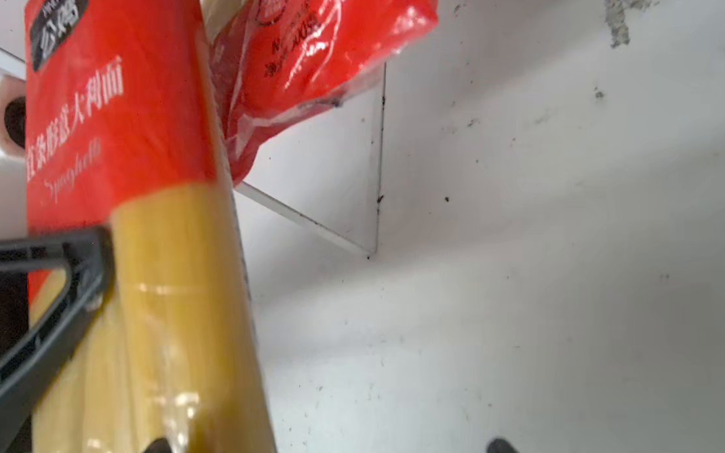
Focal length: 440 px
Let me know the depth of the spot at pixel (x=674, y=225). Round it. 22 centimetres.
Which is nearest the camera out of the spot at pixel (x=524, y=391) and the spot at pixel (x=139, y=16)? The spot at pixel (x=139, y=16).
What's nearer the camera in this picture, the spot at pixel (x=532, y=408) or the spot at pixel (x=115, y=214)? The spot at pixel (x=115, y=214).
